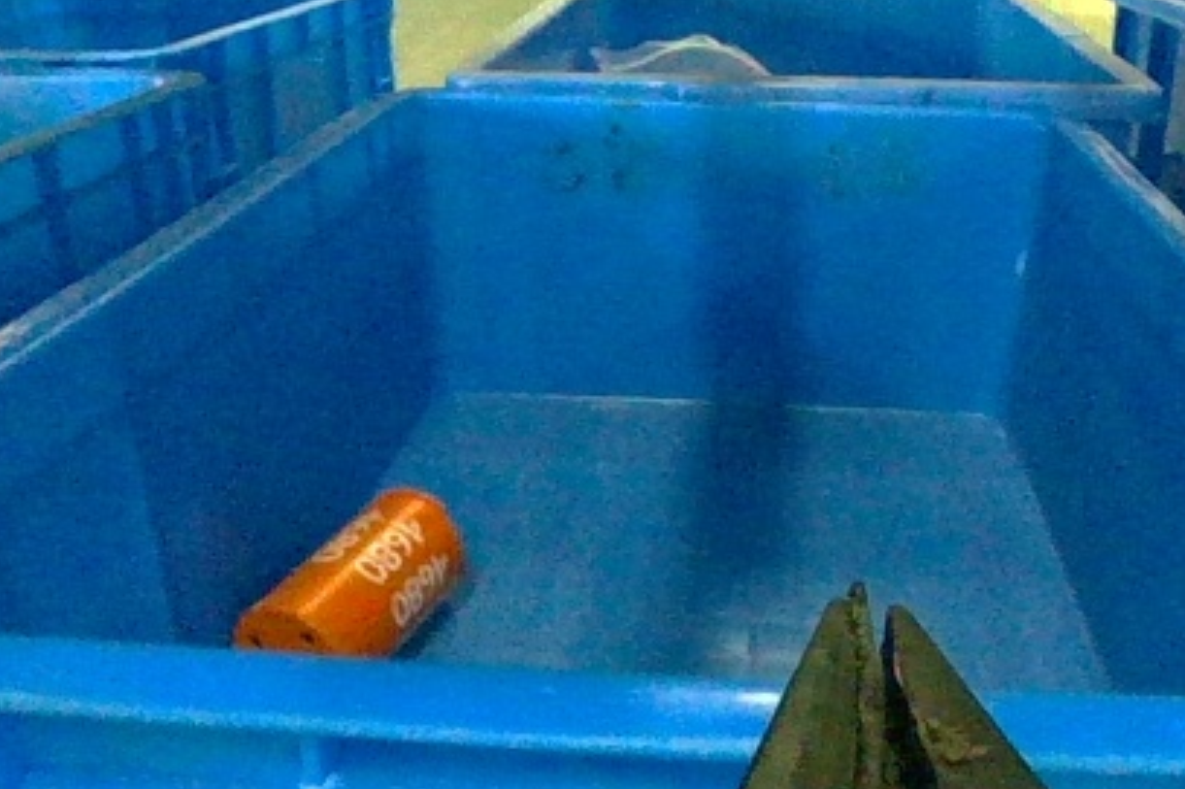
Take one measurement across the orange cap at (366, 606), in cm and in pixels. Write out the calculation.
Physical size ≈ 4.5 cm
Edges: (318, 551), (400, 646)
Apparent size = √((400 - 318)² + (646 - 551)²) = 125 px
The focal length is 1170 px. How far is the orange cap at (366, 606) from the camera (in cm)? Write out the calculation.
Depth = focal length × physical size / apparent size = 1170 × 4.5 / 125 = 42.1 cm
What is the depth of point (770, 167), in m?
0.556
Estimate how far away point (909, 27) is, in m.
0.986
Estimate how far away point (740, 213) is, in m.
0.566
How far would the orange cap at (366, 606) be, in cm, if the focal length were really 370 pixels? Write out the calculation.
Depth = focal length × physical size / apparent size = 370 × 4.5 / 125 = 13.3 cm
